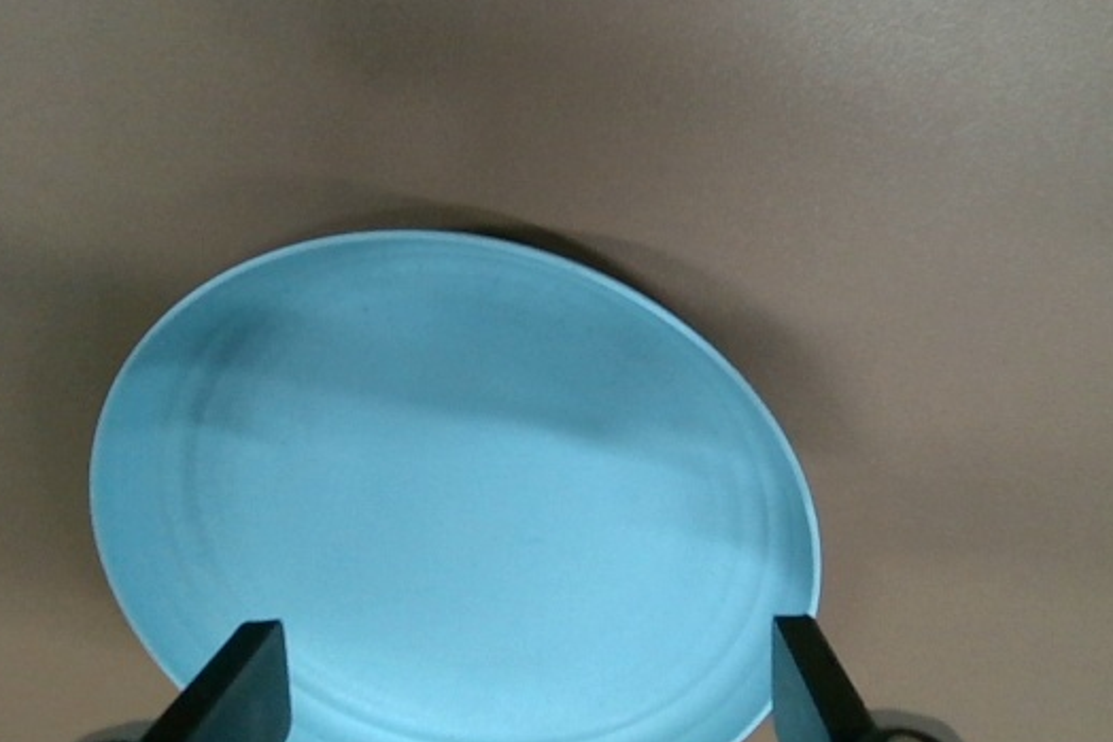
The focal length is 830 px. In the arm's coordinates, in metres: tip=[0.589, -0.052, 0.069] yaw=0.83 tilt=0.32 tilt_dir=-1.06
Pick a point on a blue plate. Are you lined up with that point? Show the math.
Blue plate: pixel (519, 515)
Spot straight below the gripper: (570, 444)
Error right in the picture ≈ -0.015 m
Error up in the picture ≈ -0.024 m
Picture right, in the arm's axes = (cos(yaw), sin(yaw)) = (cos(0.83), sin(0.83)) = (0.675, 0.738)
Picture up, in the arm's axes = (-sin(yaw), cos(yaw)) = (-0.738, 0.675)
Move = error right × picture right + error up × picture up = -0.015 × (0.675, 0.738) + (-0.024) × (-0.738, 0.675) = (0.008, -0.027) m
New position = tip + move = (0.589, -0.052) + (0.008, -0.027) = (0.597, -0.079) m
Distance to move = √(0.008² + (-0.027)²) = 0.028 m
Lined up (within 0.02 m)? 0.028 ≥ 0.02, so no
